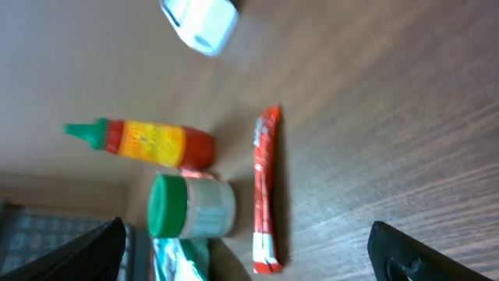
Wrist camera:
finger alignment to the red wrapper: right 1.7 centimetres, down 11.3 centimetres
